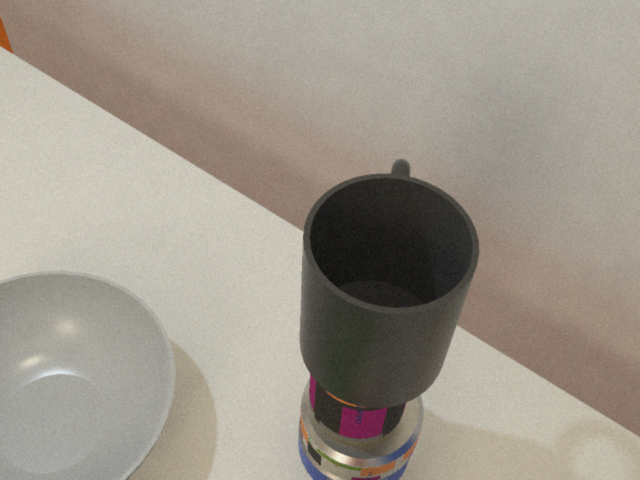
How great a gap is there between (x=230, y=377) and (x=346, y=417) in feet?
0.53

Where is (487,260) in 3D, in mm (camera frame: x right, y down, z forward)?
(160, 20, 741)

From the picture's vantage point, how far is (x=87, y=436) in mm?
576

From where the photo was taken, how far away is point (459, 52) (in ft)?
1.97

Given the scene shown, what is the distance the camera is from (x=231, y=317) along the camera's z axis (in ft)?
2.14

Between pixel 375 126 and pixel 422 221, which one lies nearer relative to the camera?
pixel 422 221

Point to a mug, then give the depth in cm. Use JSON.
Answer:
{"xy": [383, 265], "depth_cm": 42.9}

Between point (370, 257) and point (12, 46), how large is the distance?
33.07 inches

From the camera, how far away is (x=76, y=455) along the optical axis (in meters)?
0.57

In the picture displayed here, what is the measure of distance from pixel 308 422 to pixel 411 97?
0.29 m

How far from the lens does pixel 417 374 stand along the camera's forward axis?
378 mm

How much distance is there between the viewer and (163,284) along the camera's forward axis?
2.196 ft

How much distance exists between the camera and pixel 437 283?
410 millimetres

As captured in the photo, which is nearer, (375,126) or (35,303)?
(35,303)

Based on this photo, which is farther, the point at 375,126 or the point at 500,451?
the point at 375,126

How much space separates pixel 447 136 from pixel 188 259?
0.25 meters

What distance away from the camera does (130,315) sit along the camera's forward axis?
59.5 centimetres

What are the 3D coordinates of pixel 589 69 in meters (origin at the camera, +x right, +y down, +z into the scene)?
(0.188, -0.119, 0.539)
